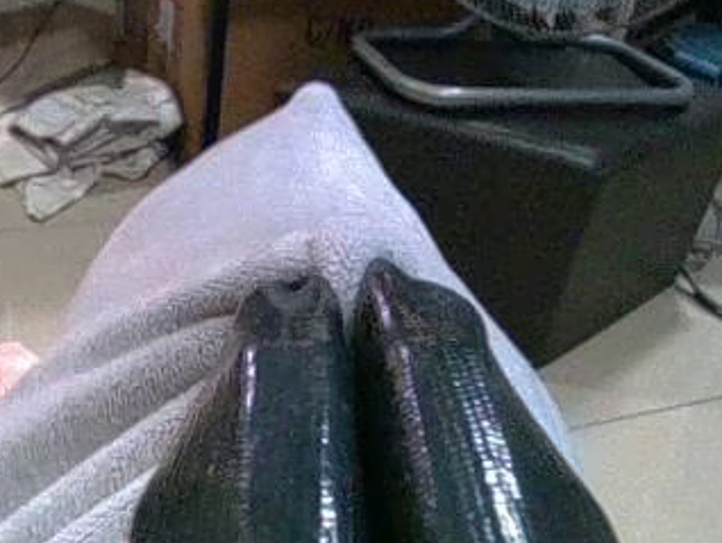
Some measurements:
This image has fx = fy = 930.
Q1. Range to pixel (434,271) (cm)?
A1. Somewhere near 10.9 centimetres.

